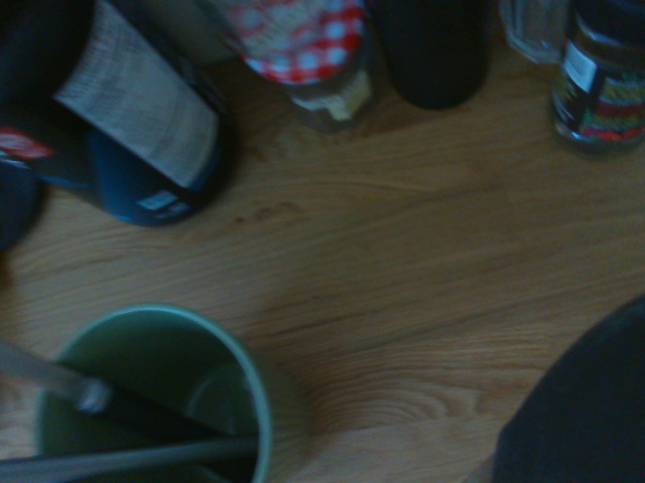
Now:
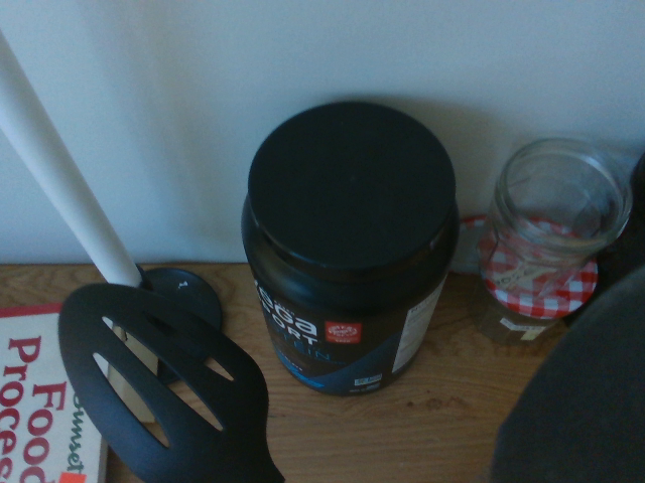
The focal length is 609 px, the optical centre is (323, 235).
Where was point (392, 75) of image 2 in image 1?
out of view
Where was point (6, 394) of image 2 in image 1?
out of view
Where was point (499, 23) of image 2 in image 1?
out of view
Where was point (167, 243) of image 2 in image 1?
out of view
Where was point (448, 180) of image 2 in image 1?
out of view
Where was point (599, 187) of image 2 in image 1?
out of view
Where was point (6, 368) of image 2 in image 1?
out of view
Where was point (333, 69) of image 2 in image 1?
out of view
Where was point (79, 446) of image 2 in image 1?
out of view
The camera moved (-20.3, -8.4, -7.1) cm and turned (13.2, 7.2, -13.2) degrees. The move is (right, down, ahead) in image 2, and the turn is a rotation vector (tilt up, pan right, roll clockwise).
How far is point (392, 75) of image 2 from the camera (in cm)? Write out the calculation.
Same point in image 1: out of view, so can't triangulate
Estimated depth ≈ 37.7 cm
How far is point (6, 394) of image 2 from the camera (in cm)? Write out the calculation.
Same point in image 1: out of view, so can't triangulate
Estimated depth ≈ 50.8 cm
